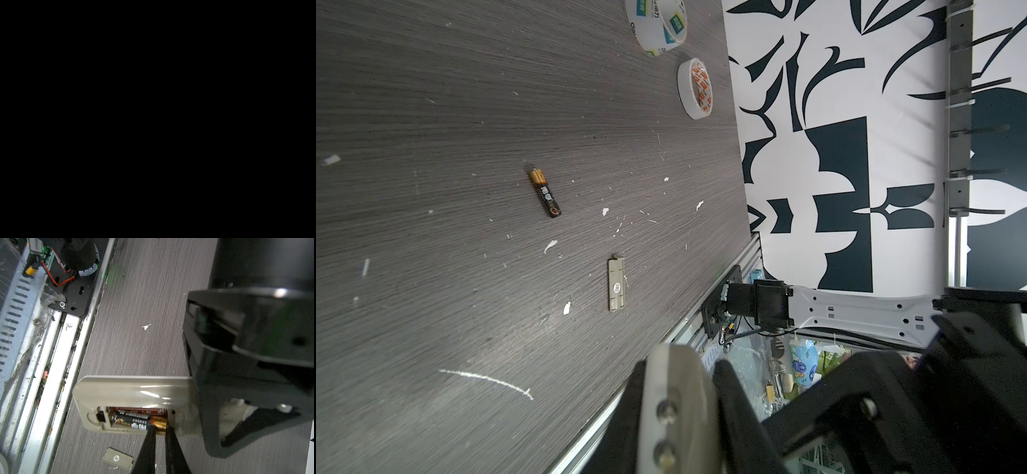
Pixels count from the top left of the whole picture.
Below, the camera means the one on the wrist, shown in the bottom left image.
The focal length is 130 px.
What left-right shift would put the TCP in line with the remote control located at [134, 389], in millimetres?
17 left
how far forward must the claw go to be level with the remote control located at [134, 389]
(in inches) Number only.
0.4
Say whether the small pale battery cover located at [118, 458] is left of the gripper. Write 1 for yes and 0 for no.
1
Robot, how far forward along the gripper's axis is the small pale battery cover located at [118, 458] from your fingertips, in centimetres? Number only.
8.9
